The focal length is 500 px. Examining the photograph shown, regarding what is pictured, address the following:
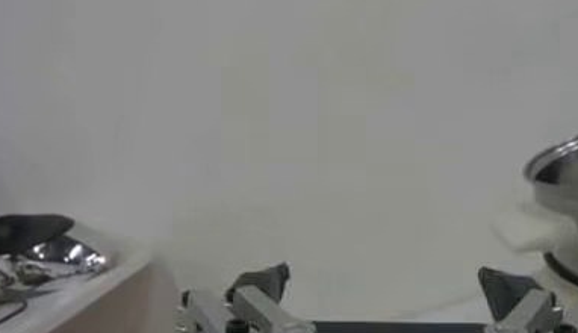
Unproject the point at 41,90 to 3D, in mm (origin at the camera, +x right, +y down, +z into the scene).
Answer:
(-353, -111, 778)

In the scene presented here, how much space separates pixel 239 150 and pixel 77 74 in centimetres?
25.7

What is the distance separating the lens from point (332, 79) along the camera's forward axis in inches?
27.27

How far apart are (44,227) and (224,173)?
0.25 meters

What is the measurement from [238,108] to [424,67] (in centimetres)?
26.8

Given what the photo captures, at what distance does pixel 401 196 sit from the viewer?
695 mm

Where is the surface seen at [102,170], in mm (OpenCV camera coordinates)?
(-269, 5, 778)

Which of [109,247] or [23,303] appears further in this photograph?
[109,247]

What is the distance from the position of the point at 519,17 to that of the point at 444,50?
4.40 inches

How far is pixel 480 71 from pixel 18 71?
661 millimetres

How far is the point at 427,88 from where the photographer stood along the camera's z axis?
669 millimetres

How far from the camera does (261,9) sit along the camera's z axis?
699mm

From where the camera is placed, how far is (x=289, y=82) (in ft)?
2.31

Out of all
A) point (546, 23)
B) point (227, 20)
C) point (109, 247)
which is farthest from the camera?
point (109, 247)

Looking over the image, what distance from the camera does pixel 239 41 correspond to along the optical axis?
2.332 ft

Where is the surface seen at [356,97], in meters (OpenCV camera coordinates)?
(0.095, -0.096, 0.689)

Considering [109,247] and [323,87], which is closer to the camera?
[323,87]

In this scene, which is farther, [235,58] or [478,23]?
[235,58]

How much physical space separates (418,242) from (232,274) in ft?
0.91

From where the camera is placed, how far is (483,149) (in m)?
0.66

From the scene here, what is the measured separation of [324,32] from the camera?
686 mm

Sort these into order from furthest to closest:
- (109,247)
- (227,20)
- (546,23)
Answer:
(109,247)
(227,20)
(546,23)

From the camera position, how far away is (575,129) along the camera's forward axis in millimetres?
636
